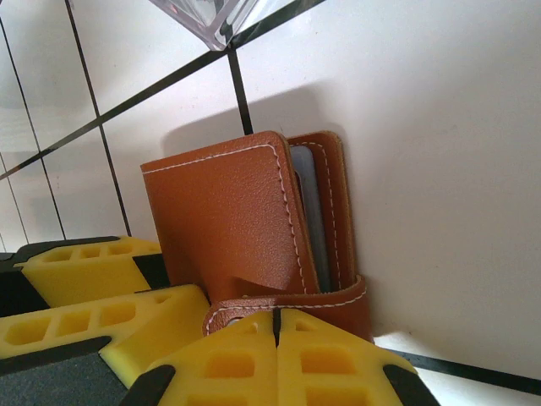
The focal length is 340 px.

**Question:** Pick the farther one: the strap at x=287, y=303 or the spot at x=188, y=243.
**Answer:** The spot at x=188, y=243

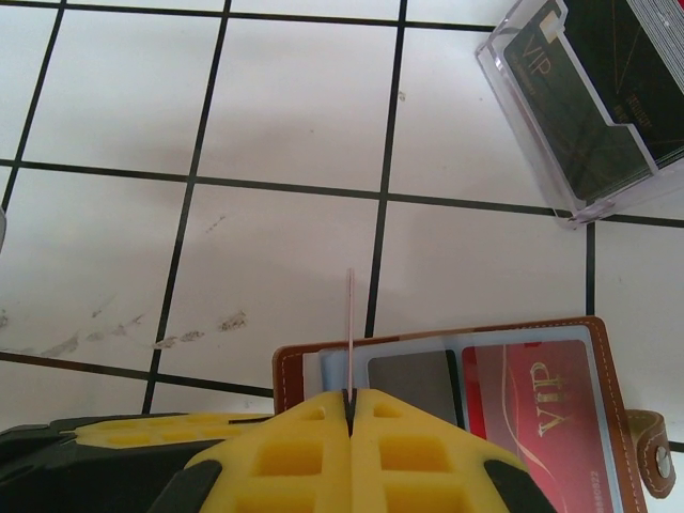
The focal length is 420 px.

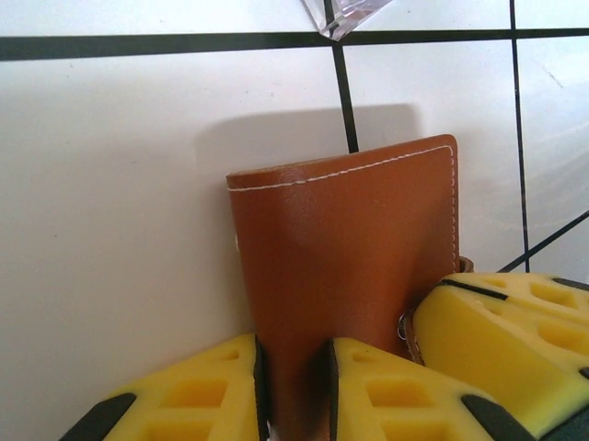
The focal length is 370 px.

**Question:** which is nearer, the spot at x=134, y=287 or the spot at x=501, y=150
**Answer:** The spot at x=134, y=287

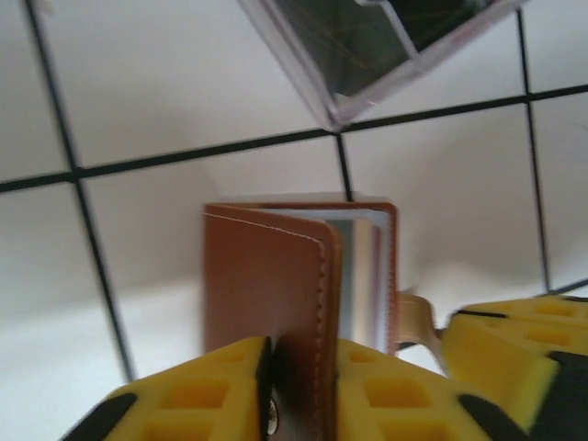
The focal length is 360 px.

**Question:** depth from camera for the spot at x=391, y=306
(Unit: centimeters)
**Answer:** 15.5cm

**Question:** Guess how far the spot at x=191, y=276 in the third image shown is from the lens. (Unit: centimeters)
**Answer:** 8.4cm

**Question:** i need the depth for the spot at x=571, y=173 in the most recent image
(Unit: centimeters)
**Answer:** 18.4cm

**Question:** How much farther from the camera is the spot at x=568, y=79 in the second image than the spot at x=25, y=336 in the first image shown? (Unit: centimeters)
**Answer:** 8.7cm

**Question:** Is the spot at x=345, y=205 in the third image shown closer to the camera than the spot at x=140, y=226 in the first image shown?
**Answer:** Yes

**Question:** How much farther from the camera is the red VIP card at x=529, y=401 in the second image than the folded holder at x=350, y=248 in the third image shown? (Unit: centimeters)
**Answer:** 8.3cm

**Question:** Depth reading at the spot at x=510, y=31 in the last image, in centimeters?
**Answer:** 16.7cm

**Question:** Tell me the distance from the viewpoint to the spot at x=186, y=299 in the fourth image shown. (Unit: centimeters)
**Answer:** 14.0cm

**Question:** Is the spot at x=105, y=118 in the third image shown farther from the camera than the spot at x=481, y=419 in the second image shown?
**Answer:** No

